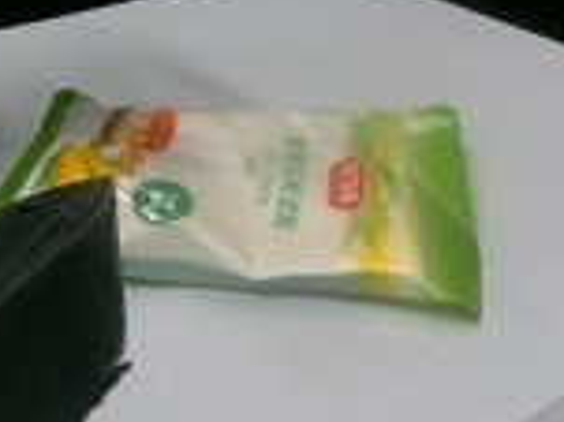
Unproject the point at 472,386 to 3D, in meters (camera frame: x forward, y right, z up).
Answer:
(0.301, 0.072, -0.066)

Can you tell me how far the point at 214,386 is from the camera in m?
0.310

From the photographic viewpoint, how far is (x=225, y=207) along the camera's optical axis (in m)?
0.362

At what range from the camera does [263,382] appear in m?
0.310

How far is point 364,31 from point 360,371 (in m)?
0.369

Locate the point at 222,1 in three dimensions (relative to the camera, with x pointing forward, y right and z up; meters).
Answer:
(0.679, -0.048, 0.174)

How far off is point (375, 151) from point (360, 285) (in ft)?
0.310

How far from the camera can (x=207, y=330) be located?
1.108 ft

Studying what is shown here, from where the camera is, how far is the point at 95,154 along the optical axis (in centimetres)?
36.8

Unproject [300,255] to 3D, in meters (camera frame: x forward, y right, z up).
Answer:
(0.350, 0.009, -0.019)

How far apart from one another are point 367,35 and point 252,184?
27.2 cm

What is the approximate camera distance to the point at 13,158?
46.2 cm

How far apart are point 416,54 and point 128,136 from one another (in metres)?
0.270

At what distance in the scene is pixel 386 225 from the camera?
362 mm

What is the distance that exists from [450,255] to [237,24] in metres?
0.345

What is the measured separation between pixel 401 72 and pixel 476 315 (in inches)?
10.25

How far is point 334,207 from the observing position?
376 mm

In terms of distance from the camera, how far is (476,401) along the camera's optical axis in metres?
0.295
